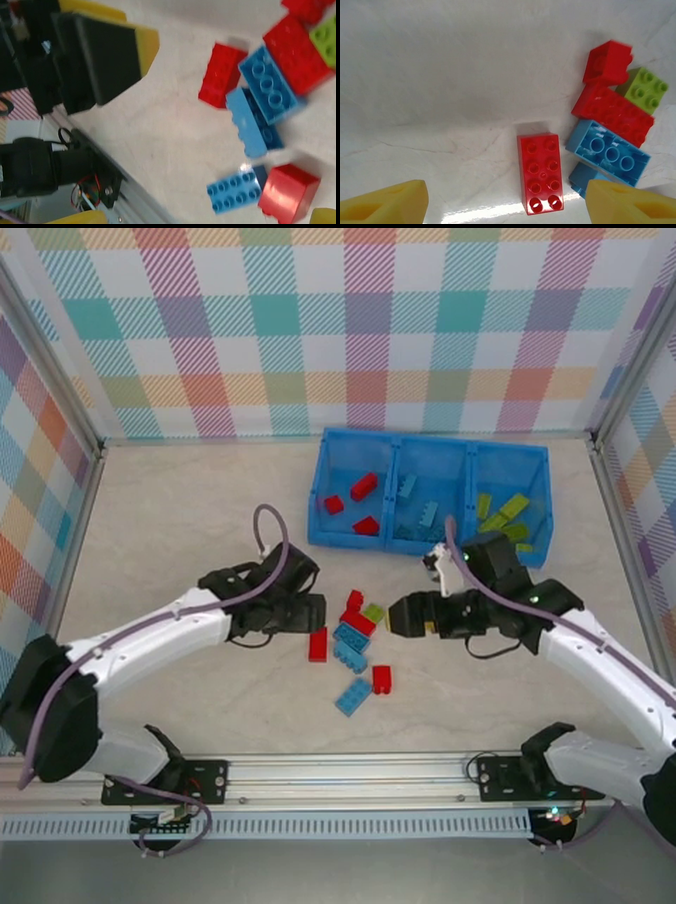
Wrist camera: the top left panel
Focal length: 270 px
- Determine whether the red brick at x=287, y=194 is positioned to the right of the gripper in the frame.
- Yes
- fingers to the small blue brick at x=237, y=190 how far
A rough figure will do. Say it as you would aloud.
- Seven inches
